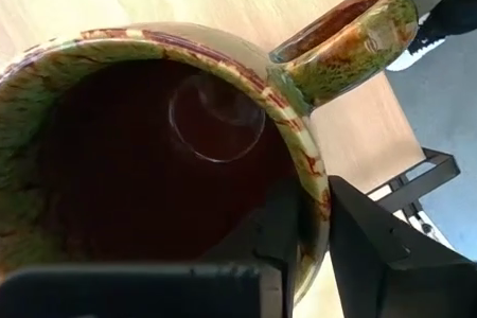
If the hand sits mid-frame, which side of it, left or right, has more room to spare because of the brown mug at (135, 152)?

right

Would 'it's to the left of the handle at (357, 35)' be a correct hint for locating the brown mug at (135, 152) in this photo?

yes

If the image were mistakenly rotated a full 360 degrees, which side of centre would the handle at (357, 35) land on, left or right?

right

